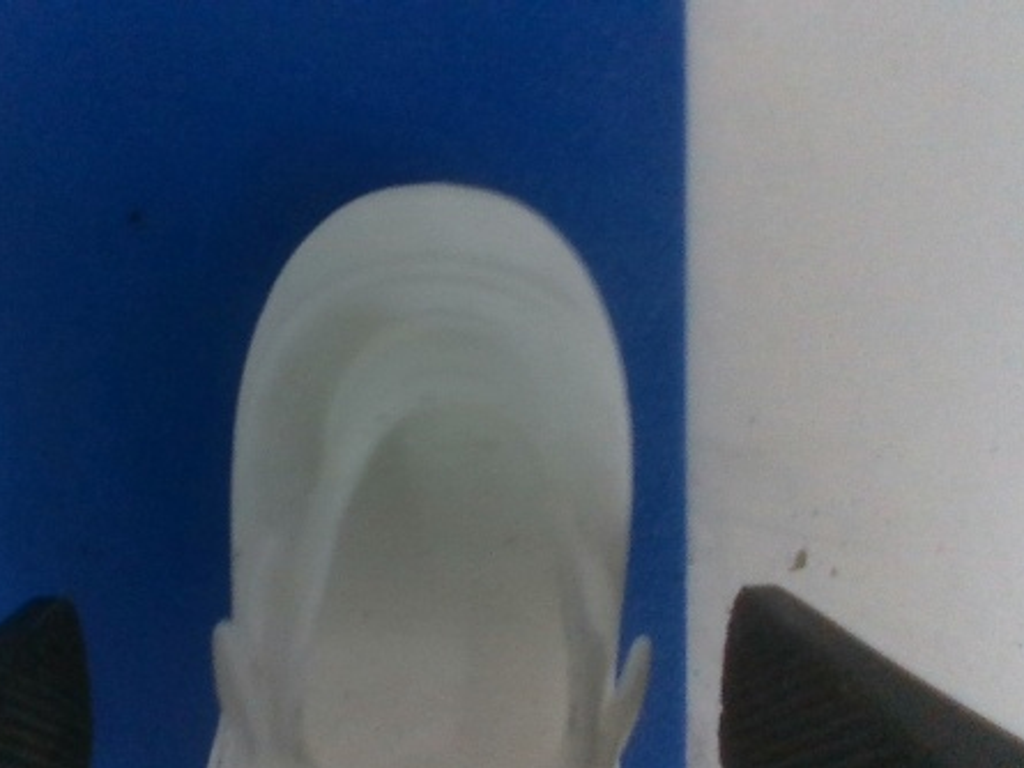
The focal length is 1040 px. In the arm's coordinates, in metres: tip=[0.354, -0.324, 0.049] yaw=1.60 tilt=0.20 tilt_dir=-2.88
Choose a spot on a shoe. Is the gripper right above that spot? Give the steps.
Shoe: at (424, 530)
Spot straight below the gripper: (413, 630)
Error right in the image ≈ 0.001 m
Error up in the image ≈ 0.013 m
Image right, in the arm's axes = (cos(yaw), sin(yaw)) = (cos(1.60), sin(1.60)) = (-0.029, 1.000)
Image up, in the arm's axes = (-sin(yaw), cos(yaw)) = (-1.000, -0.029)
Move = error right · image right + error up · image up = 0.001 · (-0.029, 1.000) + 0.013 · (-1.000, -0.029) = (-0.013, 0.001) m
Target = tip + move = (0.354, -0.324) + (-0.013, 0.001) = (0.341, -0.323) m
Length of the move = √((-0.013)² + 0.001²) = 0.013 m
Lined up (within 0.02 m)? 0.013 < 0.02, so yes
